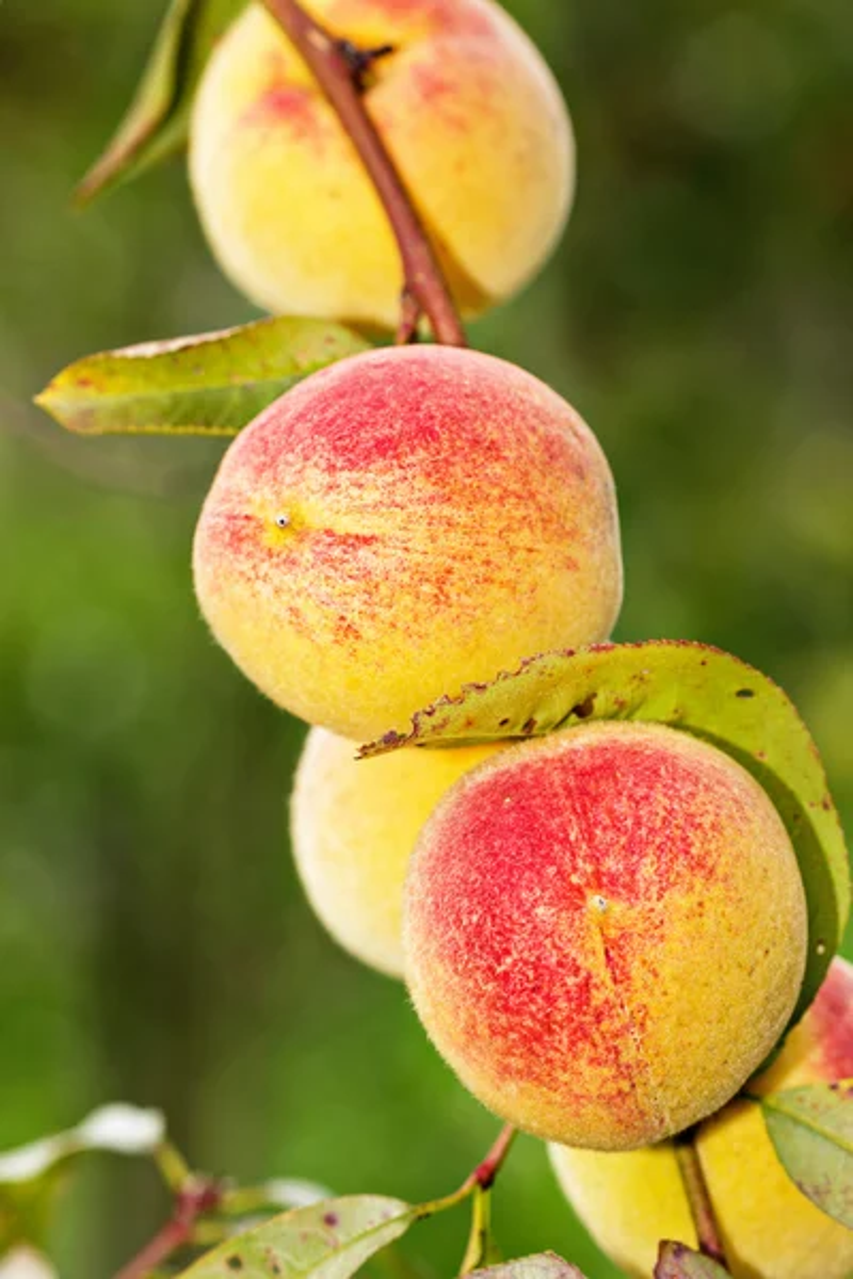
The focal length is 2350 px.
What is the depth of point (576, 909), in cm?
36.1
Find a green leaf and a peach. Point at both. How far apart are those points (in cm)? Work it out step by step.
Green leaf: pixel (195, 380), depth ≈ 44.8 cm
Peach: pixel (604, 932), depth ≈ 35.9 cm
Difference in the image plane ≈ 11.8 cm
Depth difference = 44.8 - 35.9 = 8.9 cm
Straight-line distance = √(difference in the image plane² + depth difference²) = √(11.8² + 8.9²) = 14.8 cm
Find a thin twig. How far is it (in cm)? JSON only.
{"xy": [698, 1196], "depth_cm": 40.3}
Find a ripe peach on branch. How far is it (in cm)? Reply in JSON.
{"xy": [408, 536], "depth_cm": 37.7}
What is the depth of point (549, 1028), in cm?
36.1
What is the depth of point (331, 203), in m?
0.498
